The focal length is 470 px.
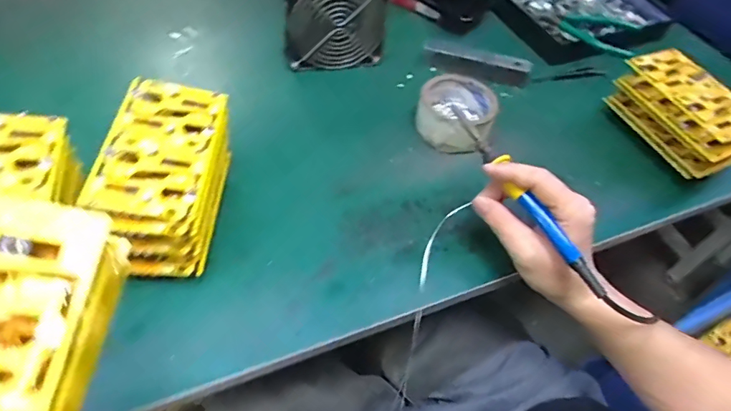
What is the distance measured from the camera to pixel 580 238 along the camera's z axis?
389 mm

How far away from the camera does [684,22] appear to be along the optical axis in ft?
2.461

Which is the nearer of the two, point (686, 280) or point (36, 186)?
point (36, 186)

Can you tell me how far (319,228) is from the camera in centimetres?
45.8

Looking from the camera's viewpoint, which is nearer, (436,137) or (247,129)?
(436,137)

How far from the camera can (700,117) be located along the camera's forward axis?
490mm

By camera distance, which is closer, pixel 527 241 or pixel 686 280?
pixel 527 241

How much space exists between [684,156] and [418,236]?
0.317 metres

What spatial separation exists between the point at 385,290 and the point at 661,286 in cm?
122.5

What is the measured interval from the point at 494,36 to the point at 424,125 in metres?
0.312

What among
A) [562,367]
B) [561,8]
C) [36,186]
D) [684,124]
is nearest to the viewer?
[36,186]

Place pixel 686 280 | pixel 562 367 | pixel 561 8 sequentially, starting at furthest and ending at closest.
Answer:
pixel 686 280, pixel 561 8, pixel 562 367

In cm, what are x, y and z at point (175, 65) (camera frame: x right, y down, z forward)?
(-63.0, -46.6, 154.7)

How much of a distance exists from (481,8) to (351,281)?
1.648 feet

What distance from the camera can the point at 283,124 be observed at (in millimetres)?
1675

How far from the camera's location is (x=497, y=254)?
439mm

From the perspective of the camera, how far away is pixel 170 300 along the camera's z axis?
393 millimetres

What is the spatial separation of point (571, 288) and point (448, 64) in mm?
337

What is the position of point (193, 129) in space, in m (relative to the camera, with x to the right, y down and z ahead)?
(-0.147, -0.065, 0.399)

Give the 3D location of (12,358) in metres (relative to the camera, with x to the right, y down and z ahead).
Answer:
(-0.129, 0.056, 0.171)

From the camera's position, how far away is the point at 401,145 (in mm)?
528

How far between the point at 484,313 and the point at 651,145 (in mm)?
276

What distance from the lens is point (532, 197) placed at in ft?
1.253
